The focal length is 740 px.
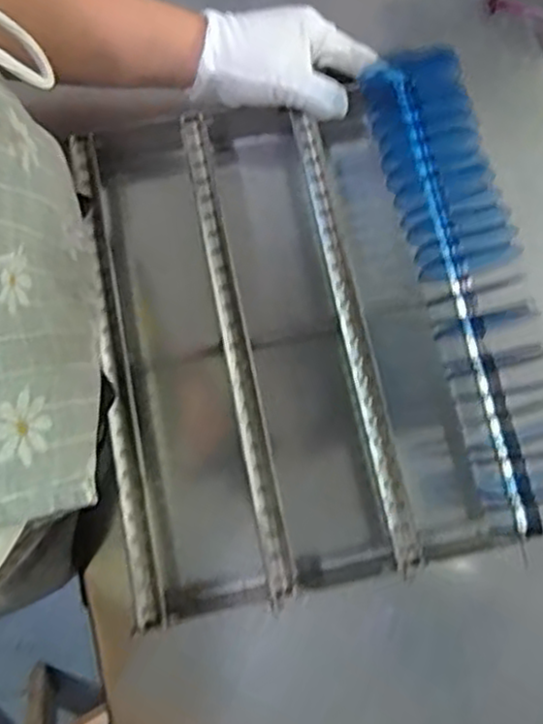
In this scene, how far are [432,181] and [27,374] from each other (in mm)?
283

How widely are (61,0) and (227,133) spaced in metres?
0.155

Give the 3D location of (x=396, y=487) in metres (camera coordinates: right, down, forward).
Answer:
(0.075, 0.070, 0.466)

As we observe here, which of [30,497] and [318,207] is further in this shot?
[318,207]

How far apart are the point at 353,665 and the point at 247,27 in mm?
467

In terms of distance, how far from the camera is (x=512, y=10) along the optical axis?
55.4 centimetres

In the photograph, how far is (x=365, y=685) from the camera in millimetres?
600

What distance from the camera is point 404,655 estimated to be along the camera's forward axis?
23.36 inches

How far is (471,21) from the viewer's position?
1.842ft

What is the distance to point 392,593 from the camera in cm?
60.2

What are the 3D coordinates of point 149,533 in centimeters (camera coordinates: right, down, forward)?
(-7.1, 9.4, 46.7)

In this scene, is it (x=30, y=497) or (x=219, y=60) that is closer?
(x=30, y=497)

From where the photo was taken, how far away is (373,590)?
60.8cm

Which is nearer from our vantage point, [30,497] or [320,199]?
[30,497]

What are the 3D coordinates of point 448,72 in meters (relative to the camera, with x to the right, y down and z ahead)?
(0.109, -0.180, 0.427)

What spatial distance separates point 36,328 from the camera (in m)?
0.285

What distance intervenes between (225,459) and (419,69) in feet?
1.867

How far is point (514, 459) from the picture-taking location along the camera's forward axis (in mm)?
467

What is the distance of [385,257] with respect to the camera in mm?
572

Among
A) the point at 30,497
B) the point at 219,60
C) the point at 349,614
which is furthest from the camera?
the point at 349,614

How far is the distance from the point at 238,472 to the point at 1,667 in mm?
731

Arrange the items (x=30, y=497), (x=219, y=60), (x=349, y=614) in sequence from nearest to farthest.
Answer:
(x=30, y=497)
(x=219, y=60)
(x=349, y=614)

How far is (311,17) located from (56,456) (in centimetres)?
32.7
